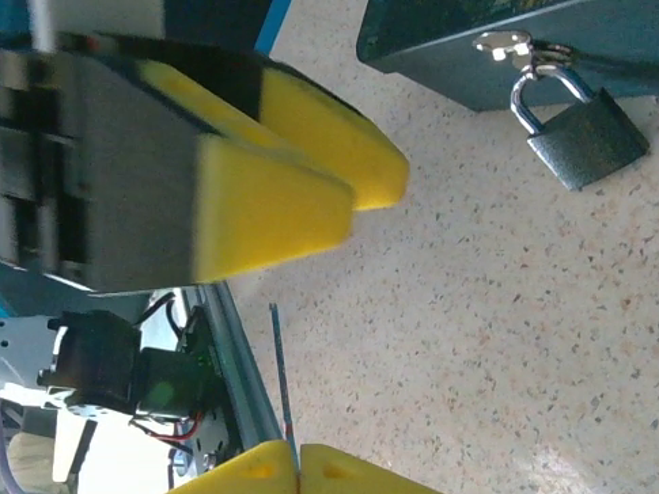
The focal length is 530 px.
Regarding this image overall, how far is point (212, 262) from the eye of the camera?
0.394ft

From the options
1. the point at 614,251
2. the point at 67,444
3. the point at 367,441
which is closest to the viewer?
the point at 614,251

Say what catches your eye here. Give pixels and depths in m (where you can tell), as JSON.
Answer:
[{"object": "small silvery clasp", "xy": [506, 42], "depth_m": 0.191}, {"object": "thin silvery-grey metal key", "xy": [280, 364]}]

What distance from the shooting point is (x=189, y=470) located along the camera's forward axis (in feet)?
1.656

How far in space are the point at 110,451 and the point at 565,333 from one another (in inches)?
31.45

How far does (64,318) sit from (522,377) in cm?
37.3

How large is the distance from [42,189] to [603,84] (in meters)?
0.199

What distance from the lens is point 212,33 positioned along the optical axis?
0.665 metres

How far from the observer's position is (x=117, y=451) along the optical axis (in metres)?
0.768

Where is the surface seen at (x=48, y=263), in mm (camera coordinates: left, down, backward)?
(78, 5, -143)

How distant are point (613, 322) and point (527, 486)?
7.2 cm

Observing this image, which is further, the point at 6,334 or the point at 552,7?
the point at 6,334

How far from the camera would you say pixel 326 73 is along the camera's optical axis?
0.462 metres

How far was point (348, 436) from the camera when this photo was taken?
31.2 centimetres

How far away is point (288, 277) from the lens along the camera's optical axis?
0.428m

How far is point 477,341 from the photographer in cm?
25.0

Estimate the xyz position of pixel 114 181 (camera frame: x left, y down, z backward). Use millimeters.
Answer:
(51, -16, -124)

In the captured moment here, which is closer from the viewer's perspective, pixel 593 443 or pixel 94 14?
pixel 94 14
